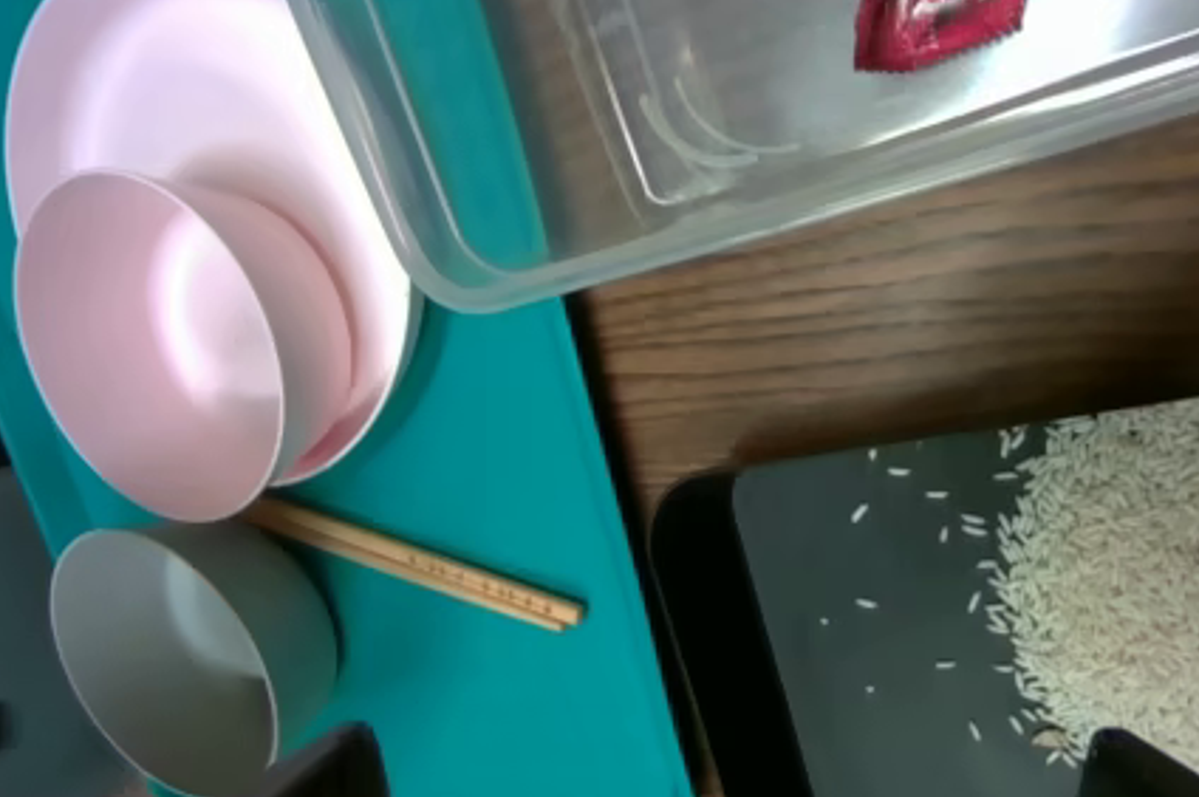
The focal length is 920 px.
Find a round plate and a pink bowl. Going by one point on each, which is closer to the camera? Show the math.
Round plate: pixel (142, 49), depth: about 31.7 cm
Pink bowl: pixel (154, 346), depth: about 35.9 cm
Compare the depths: 31.7 < 35.9
Closer to the camera: round plate
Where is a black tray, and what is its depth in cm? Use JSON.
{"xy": [878, 640], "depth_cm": 29.2}
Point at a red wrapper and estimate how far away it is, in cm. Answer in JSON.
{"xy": [943, 1], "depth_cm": 22.1}
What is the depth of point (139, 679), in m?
0.39
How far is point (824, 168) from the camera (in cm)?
25.4
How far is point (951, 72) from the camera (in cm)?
23.7
